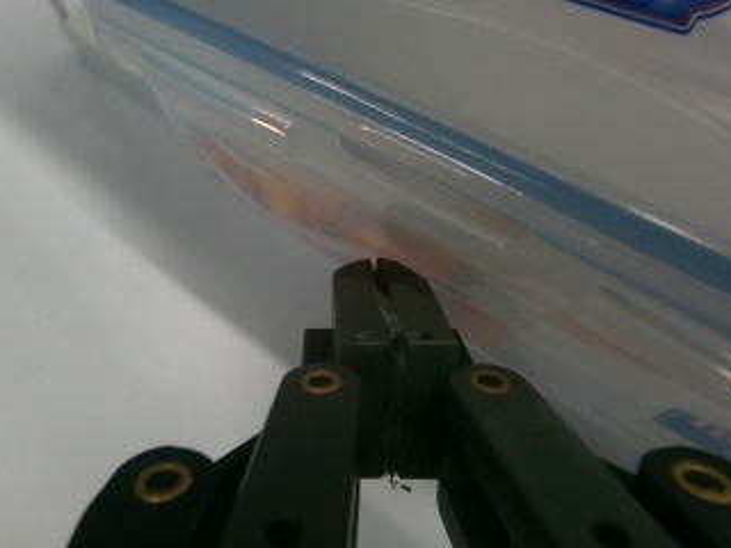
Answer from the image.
<question>Which has the larger depth value, the spot at pixel (391, 384) or the spot at pixel (131, 359)?</question>
<answer>the spot at pixel (131, 359)</answer>
<question>Please give distance of the spot at pixel (391, 384) from the spot at pixel (3, 460). [cm]</question>
<answer>12.3 cm</answer>
<question>How much distance lies between the spot at pixel (131, 359) and the spot at pixel (135, 508), point to point in cm?</question>
<answer>10.6 cm</answer>
<question>How much depth separates the spot at pixel (3, 460) from the spot at pixel (17, 247) in cm?</question>
<answer>3.2 cm</answer>
<question>Distance of the spot at pixel (135, 508) from camera < 10 cm? (Y/N)</question>
<answer>Y</answer>
<question>closer to camera: the spot at pixel (245, 208) or the spot at pixel (209, 380)?</question>
<answer>the spot at pixel (209, 380)</answer>
